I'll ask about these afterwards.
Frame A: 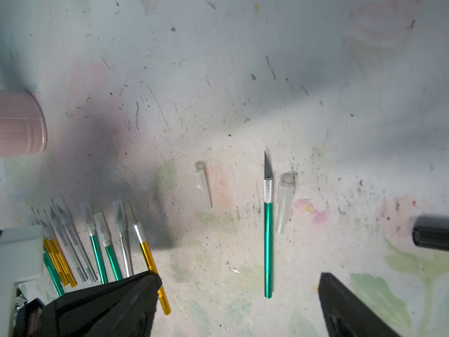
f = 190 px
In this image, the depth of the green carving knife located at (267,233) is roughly 176 mm.
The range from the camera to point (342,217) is 150 mm.
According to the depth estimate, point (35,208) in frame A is 392 mm from the camera.
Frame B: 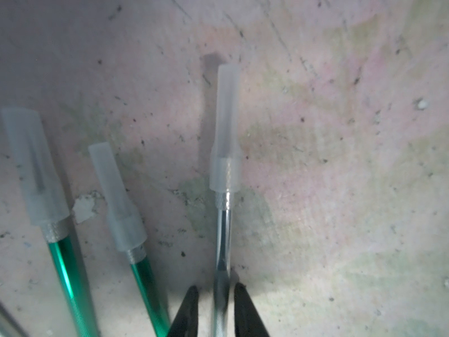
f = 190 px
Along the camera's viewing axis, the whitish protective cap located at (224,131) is 74 mm out.
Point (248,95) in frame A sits 167 mm from the camera.
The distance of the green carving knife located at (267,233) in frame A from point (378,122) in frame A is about 120 mm.
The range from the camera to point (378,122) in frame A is 129 mm.
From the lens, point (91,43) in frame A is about 239 mm away.
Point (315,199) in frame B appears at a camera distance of 83 mm.
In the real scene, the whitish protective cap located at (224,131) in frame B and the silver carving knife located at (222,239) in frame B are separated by 43 mm, point to point.
